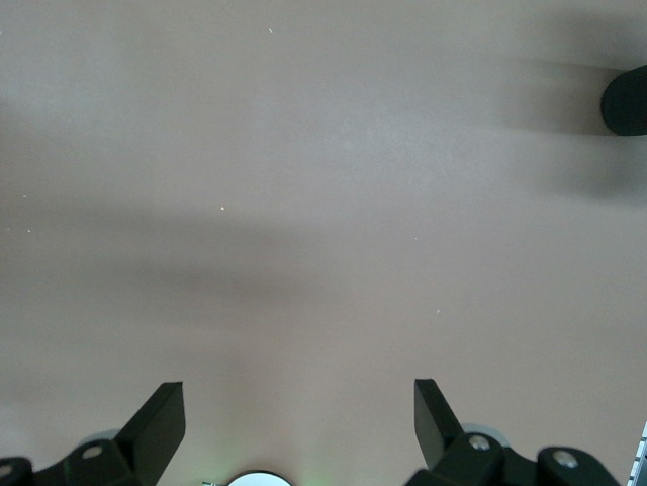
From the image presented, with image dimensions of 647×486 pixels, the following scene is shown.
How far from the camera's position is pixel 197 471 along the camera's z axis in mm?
708

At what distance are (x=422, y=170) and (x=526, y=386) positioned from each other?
42.0cm

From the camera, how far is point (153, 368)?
2.200ft

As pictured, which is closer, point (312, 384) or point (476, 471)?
point (476, 471)

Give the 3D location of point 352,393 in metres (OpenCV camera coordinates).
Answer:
(0.046, 0.259, 0.680)

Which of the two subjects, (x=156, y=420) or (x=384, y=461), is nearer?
(x=156, y=420)

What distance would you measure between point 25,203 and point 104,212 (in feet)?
0.414

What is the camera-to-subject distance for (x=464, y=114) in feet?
1.961

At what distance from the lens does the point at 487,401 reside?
684 millimetres

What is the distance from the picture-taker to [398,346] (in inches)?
26.18

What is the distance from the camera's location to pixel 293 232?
0.629m

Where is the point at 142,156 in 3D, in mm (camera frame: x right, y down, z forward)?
(-287, -137, 607)

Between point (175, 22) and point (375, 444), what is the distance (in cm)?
76.5

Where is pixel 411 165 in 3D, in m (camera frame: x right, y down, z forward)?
(0.134, -0.123, 0.611)

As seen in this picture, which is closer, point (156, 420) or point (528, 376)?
point (156, 420)

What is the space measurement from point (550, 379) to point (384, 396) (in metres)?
0.291

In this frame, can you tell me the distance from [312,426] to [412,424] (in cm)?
17.8

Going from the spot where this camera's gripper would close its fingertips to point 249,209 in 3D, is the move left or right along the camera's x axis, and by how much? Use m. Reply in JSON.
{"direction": "left", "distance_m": 0.111}

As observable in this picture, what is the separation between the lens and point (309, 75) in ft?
1.925

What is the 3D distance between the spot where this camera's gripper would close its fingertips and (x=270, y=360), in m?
0.530

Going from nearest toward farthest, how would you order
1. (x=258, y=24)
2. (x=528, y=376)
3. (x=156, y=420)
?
1. (x=156, y=420)
2. (x=258, y=24)
3. (x=528, y=376)

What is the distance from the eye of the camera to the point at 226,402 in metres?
0.683

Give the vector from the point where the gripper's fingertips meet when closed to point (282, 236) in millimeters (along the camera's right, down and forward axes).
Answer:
(-59, -73, 467)

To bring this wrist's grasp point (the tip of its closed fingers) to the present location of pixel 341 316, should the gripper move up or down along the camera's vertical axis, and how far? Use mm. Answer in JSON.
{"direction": "down", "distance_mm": 60}

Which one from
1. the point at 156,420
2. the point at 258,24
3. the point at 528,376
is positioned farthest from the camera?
the point at 528,376

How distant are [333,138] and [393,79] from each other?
0.412 ft

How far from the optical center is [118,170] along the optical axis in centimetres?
61.1
